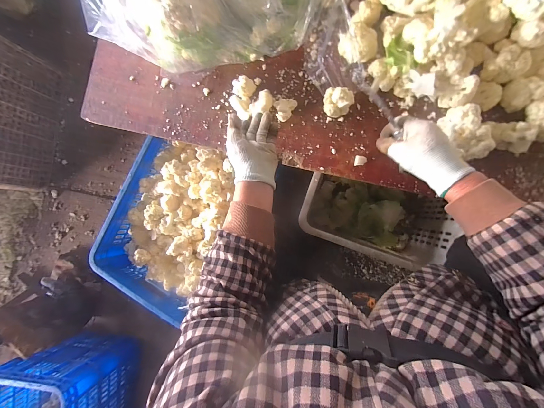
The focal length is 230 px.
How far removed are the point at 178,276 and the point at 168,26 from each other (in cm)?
57.5

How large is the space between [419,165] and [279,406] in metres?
0.326

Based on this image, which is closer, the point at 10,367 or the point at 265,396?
the point at 265,396

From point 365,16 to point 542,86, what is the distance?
310mm

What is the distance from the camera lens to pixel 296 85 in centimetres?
49.1

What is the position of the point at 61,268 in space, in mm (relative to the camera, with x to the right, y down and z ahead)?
(-883, 270, 987)

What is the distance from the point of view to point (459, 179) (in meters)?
0.297

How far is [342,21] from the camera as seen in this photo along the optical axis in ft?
1.321

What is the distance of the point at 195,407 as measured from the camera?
0.604 ft

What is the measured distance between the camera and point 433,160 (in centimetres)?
31.3

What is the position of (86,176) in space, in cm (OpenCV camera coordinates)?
(-79.1, -11.6, 100.3)

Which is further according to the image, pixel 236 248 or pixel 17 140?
pixel 17 140

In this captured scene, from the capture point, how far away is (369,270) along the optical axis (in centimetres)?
80.2

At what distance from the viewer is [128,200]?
648 millimetres

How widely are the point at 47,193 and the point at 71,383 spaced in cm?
77.5

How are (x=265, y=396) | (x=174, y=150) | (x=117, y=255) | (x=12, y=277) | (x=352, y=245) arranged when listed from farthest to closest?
(x=12, y=277) → (x=117, y=255) → (x=174, y=150) → (x=352, y=245) → (x=265, y=396)

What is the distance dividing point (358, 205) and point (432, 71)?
1.332ft

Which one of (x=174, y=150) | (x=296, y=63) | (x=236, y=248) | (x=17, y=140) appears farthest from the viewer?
(x=17, y=140)

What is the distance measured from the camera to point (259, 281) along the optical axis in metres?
0.341

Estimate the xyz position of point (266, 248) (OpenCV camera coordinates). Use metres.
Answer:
(-0.009, 0.066, 0.349)

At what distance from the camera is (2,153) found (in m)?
0.865

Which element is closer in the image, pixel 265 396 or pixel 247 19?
pixel 265 396

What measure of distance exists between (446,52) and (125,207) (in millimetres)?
778
